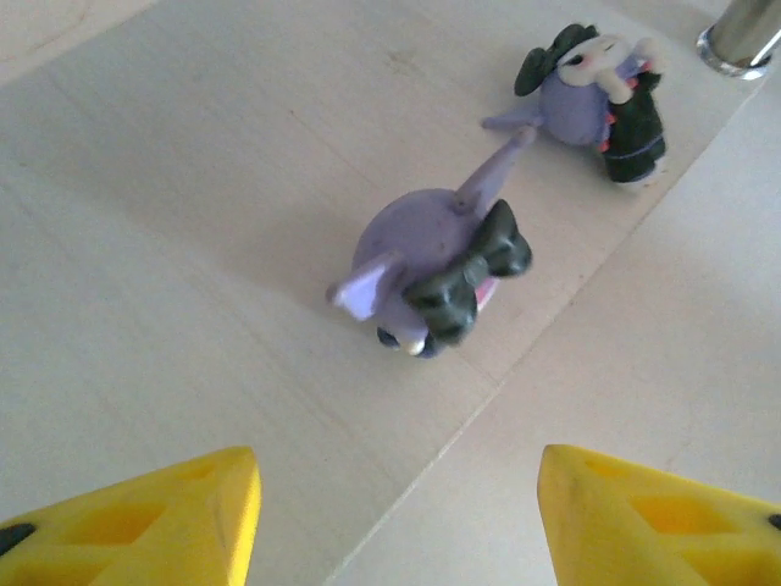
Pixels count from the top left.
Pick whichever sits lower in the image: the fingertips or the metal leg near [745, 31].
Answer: the fingertips
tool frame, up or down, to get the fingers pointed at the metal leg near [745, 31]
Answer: up
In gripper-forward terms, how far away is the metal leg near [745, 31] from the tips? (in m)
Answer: 0.146
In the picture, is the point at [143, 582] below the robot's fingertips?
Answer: yes
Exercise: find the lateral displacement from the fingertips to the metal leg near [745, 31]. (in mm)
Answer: right by 137
